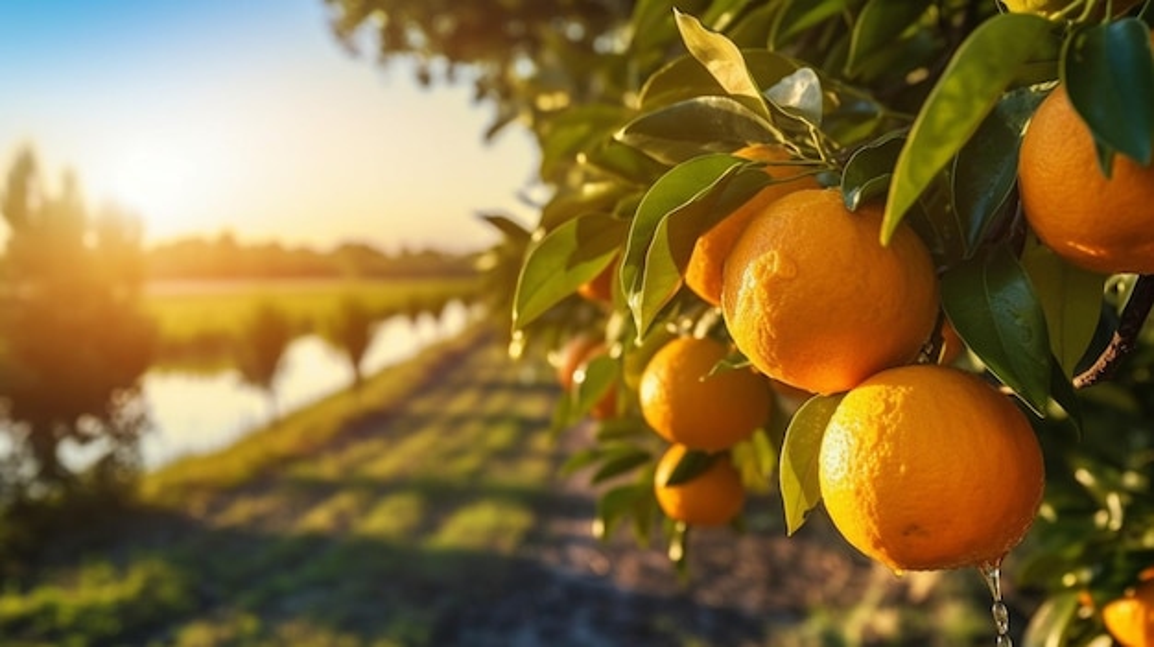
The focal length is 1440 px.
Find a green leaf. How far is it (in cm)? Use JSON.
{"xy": [961, 104], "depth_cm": 46.3}
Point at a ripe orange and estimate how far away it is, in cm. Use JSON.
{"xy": [930, 469], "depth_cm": 52.4}
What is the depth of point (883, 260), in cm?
52.7
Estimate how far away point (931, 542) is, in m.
0.53
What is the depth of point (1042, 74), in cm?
52.7
